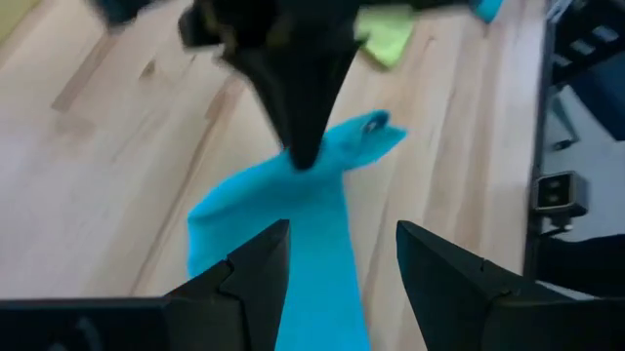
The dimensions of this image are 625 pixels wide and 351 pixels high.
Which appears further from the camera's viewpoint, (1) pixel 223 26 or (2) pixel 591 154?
(2) pixel 591 154

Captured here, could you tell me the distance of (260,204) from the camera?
278mm

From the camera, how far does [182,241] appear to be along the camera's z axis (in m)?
0.259

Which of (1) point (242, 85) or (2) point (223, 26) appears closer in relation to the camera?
(2) point (223, 26)

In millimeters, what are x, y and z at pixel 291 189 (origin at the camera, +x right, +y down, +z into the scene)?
(-22, 10, 292)

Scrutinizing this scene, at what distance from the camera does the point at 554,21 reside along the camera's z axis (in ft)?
1.632

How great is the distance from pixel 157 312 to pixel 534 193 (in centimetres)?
44.9

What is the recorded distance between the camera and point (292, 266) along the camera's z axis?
28.1cm

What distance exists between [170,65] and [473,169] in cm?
34.6

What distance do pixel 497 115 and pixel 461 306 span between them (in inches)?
16.31

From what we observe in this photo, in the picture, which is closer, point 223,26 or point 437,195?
point 223,26

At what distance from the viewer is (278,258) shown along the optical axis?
0.085m

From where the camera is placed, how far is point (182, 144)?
27.8 cm

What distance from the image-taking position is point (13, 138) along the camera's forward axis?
240 mm

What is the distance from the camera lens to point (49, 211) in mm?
236

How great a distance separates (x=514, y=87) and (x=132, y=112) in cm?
46.7

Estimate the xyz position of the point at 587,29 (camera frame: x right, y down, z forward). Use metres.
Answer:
(0.507, -0.278, 0.584)
